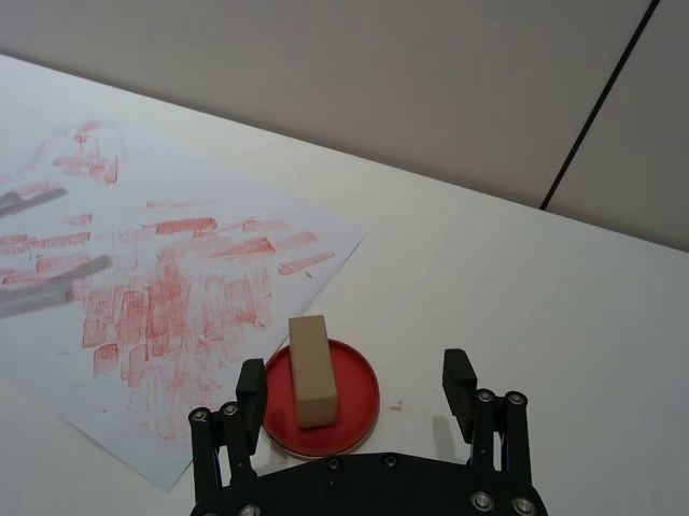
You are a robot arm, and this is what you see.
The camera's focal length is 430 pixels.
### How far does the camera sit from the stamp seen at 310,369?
Approx. 8.0 inches

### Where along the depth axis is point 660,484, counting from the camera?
Approx. 8.6 inches

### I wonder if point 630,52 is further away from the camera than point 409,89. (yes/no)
No

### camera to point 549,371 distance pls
Approx. 10.2 inches

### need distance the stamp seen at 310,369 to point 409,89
Approx. 9.4 inches

